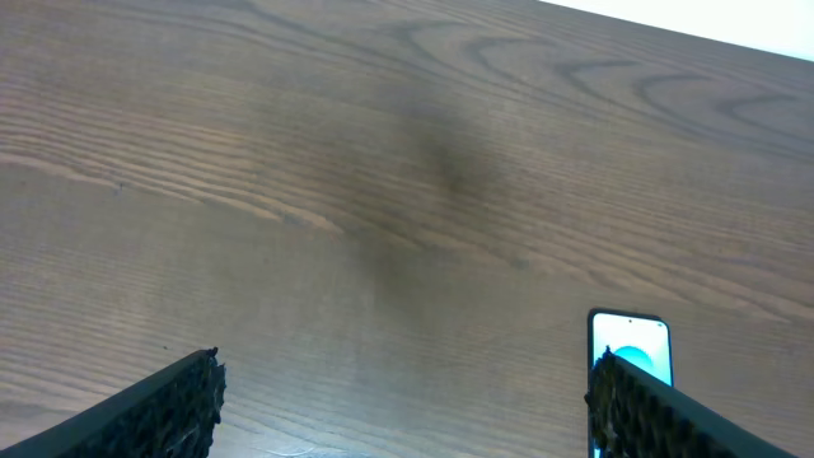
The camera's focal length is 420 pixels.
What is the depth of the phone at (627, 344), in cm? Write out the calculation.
Physical span ≈ 7.7 cm
Opposite edges: (588, 339), (670, 351)
Span in pixels = √((670 − 588)² + (351 − 339)²) = 83 px
Distance from the camera = focal length × physical span / span in pixels = 420 × 7.7 / 83 = 39.0 cm
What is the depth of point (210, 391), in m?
0.09
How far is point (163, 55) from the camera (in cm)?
43.8
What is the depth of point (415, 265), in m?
0.39
